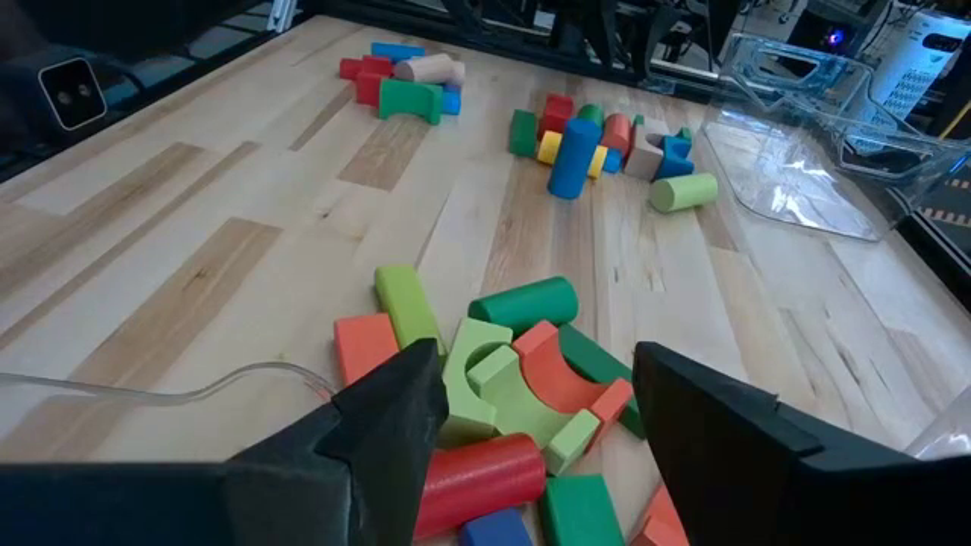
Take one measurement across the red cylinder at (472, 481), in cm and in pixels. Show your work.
Real size ≈ 2.8 cm
Edge pixels: (461, 448), (484, 515)
Size in pixels = √((484 − 461)² + (515 − 448)²) = 71 px
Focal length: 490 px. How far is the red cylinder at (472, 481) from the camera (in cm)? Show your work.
Distance = focal length × real size ÷ size in pixels = 490 × 2.8 ÷ 71 = 19.3 cm
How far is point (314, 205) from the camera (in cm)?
36.0
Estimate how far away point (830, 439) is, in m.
0.063
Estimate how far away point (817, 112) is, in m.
0.586
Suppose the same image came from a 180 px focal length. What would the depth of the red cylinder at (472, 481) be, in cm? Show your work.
Distance = focal length × real size ÷ size in pixels = 180 × 2.8 ÷ 71 = 7.1 cm
